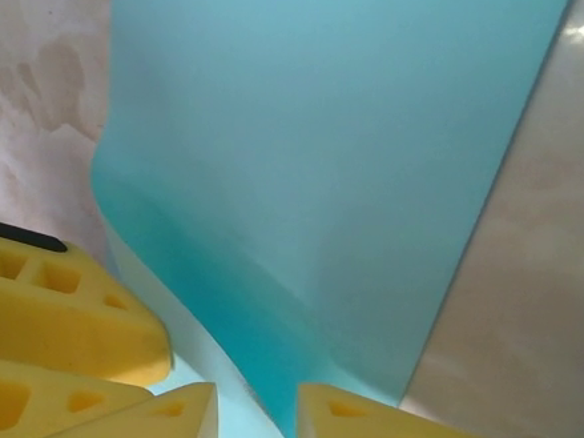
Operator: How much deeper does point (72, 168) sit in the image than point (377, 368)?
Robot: Point (72, 168) is 5.3 centimetres farther back.
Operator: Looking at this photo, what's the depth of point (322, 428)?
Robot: The camera is 7.3 centimetres from point (322, 428).
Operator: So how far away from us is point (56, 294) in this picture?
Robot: Looks like 10.8 centimetres.
